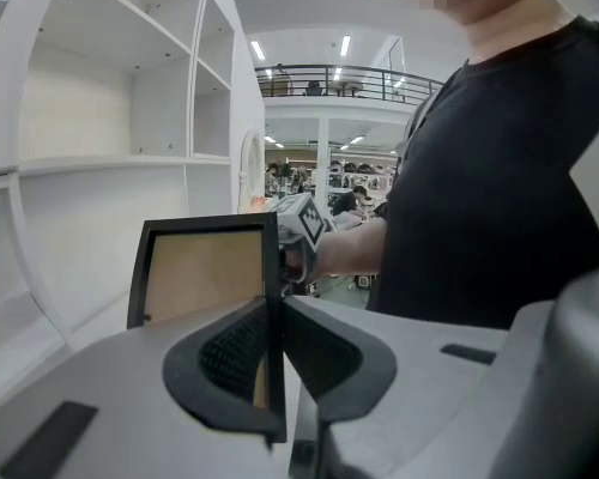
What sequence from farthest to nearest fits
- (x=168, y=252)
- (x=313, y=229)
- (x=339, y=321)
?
(x=313, y=229), (x=168, y=252), (x=339, y=321)

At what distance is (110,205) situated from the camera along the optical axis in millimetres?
375

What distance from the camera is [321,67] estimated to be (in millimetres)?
3088

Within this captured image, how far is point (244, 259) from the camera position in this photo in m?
0.13

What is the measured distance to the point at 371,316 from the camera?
8.6cm

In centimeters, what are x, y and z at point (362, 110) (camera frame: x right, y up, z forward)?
(144.4, 270.5, 327.2)

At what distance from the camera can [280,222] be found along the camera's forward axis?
243mm

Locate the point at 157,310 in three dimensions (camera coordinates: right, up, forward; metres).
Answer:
(-0.106, -0.059, 0.112)

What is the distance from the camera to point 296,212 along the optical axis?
22.7 centimetres

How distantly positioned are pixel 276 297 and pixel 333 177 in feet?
14.21

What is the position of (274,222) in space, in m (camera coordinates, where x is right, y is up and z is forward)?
(-0.018, 0.012, 0.130)

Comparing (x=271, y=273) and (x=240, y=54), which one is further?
(x=240, y=54)

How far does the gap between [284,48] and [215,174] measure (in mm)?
5333

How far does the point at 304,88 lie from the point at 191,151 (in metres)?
4.41

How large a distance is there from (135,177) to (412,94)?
519.6cm

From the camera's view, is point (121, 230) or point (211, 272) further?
point (121, 230)

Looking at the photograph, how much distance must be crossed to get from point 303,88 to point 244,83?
3097mm

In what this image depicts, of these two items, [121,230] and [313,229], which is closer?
[313,229]

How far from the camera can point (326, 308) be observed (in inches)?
3.91

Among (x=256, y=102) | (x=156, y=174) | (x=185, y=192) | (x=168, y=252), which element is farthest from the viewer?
(x=256, y=102)

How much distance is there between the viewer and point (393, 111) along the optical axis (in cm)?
321.8

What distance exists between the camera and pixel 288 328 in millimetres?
111

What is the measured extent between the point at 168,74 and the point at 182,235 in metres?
0.57
